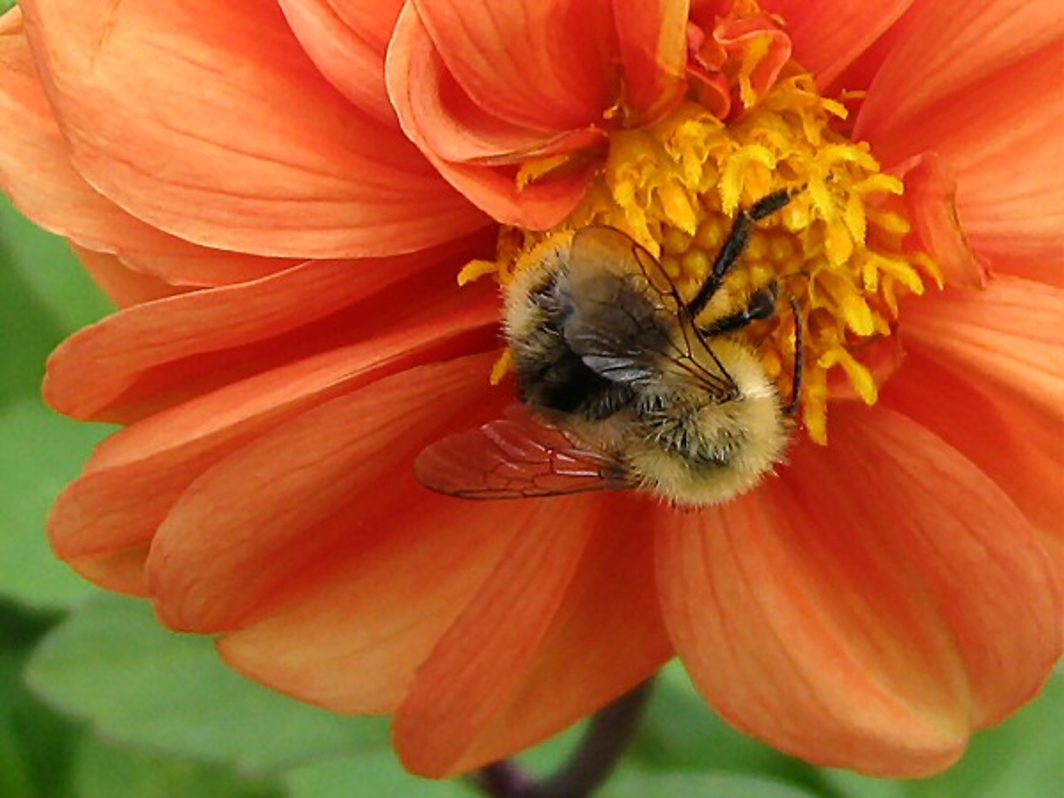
Prompt: To pick up the flower disc florets, how wide is it across?
Response: 1.6 cm

Prompt: What is the longest measurement of the orange petal seen at 229,426?
Response: 2.5 cm

Prompt: How far is the flower disc florets seen at 786,247 away from the green leaf seen at 181,696?
Response: 6.4 cm

